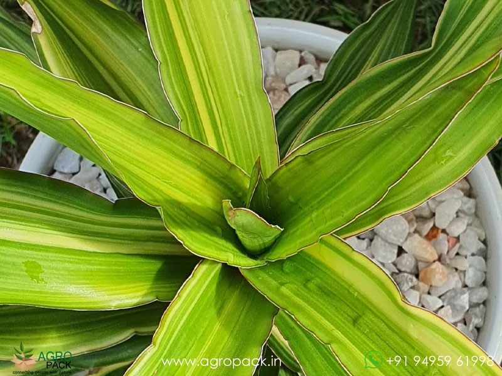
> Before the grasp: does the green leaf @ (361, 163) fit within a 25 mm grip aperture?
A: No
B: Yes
A: No
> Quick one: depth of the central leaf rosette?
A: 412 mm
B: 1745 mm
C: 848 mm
A: 412 mm
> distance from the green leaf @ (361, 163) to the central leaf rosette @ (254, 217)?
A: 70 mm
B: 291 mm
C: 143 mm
A: 70 mm
